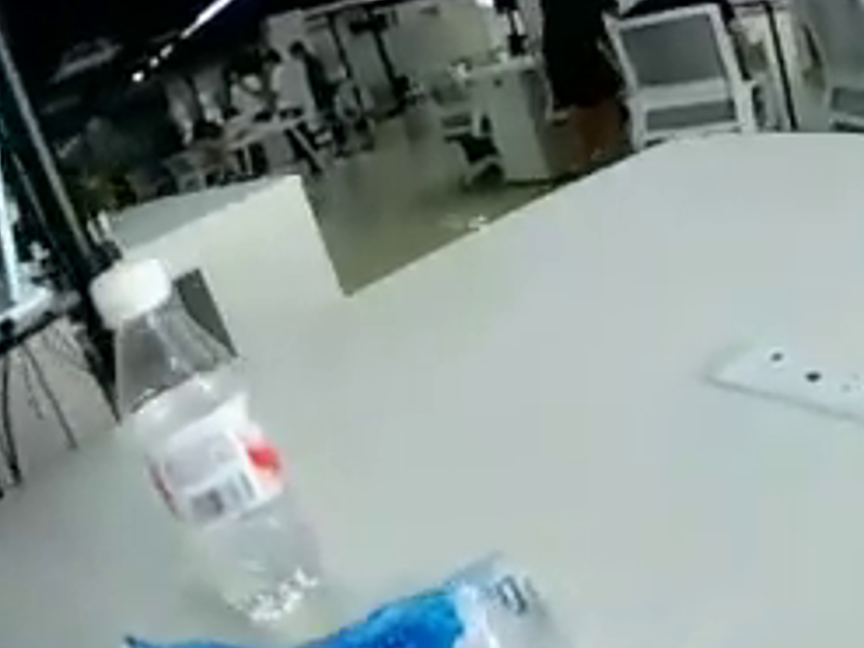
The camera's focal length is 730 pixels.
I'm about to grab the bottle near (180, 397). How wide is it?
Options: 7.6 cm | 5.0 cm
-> 5.0 cm
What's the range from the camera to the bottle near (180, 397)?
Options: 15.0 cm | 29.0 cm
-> 29.0 cm
